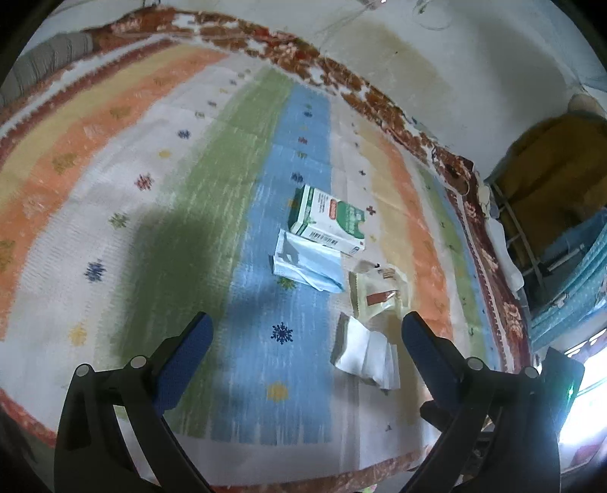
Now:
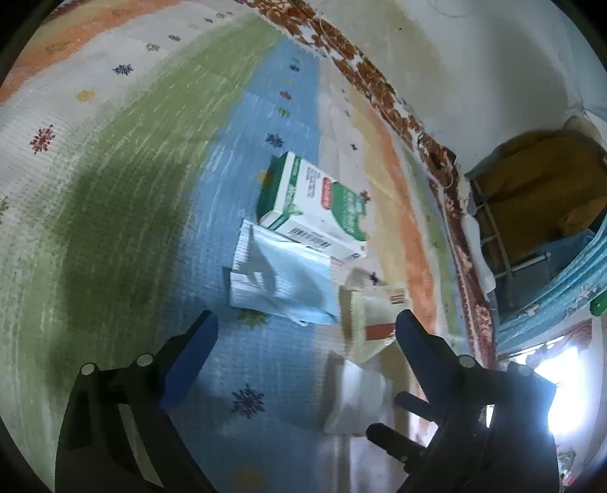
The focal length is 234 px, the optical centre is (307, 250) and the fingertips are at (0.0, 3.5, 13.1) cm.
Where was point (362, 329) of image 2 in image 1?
[364, 299]
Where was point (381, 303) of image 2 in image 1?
[377, 279]
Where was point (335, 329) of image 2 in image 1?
[344, 298]
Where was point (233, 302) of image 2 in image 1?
[275, 272]
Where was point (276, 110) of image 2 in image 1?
[296, 154]
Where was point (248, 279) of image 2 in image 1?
[284, 260]
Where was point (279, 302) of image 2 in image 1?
[303, 274]
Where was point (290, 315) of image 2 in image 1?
[312, 284]
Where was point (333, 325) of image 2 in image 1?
[342, 294]
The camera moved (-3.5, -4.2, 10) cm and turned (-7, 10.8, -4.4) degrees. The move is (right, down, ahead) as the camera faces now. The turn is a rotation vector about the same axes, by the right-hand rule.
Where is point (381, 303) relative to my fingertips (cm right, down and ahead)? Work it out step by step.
Same point in image 1: (377, 279)
Lens distortion: small
With the camera's turn undone = (377, 279) rotated by (7, -10.8, 4.4) degrees = (329, 253)
Disparity in x = 329 - 381 = -52 px
Pixels from centre = 329 - 307 = 22 px
Depth = (focal length * move right - pixels from centre * move ahead) / disparity = (234 * (-3.5) - 22 * 10) / (-52) = (-819 - 220) / (-52) = -1039 / (-52) = 20.0 cm
Right of the camera ~ 6.8 cm
Down from the camera ~ 4.8 cm
Offset = (right, down, depth) - fingertips = (6.8, 4.8, 20.0) - (0.0, 3.5, 13.1) = (6.8, 1.3, 6.9) cm
If I closed now, would that point be between the fingertips? no
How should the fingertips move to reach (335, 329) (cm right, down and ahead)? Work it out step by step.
Same point in image 1: (344, 298)
Lens distortion: small
With the camera's turn undone = (344, 298) rotated by (7, -10.8, 4.4) degrees = (297, 269)
Disparity in y = 269 - 329 = -60 px
Pixels from centre = 269 - 250 = 19 px
Depth = (focal length * move down - pixels from centre * move ahead) / disparity = (234 * (-4.2) - 19 * 10) / (-60) = (-982.8 - 190) / (-60) = -1172.8 / (-60) = 19.5 cm
Right of the camera ~ 2.5 cm
Down from the camera ~ 6.9 cm
Offset = (right, down, depth) - fingertips = (2.5, 6.9, 19.5) - (0.0, 3.5, 13.1) = (2.5, 3.4, 6.4) cm
If I closed now, would that point be between the fingertips? no
